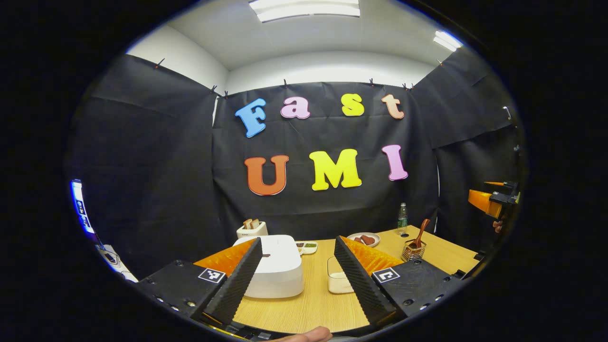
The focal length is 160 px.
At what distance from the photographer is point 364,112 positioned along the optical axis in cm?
101.0

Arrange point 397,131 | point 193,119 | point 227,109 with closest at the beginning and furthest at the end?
point 193,119 → point 397,131 → point 227,109

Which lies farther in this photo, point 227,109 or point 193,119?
point 227,109

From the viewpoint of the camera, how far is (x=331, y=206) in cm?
97.1

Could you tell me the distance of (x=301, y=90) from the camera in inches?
41.64

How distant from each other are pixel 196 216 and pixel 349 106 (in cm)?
140.7

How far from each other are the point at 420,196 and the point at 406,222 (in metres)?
0.39

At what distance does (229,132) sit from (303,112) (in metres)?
0.60

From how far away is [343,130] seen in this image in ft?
3.32

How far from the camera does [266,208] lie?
38.40 inches

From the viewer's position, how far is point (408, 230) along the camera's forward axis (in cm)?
74.5

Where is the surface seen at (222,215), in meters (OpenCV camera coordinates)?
(-0.593, 0.343, 0.952)

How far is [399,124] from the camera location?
0.94 m

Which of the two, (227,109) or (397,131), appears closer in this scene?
(397,131)

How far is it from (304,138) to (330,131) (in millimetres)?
196

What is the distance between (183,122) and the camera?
72.8 centimetres

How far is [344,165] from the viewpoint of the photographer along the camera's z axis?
996mm

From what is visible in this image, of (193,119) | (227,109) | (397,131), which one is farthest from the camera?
(227,109)

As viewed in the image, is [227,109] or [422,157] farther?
[227,109]

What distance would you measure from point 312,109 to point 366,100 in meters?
0.46

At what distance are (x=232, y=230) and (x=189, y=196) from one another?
0.42 meters

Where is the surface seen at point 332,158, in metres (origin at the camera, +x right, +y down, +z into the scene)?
(0.197, -0.118, 1.007)

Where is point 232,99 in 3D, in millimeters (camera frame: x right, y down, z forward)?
(-622, -748, 1078)
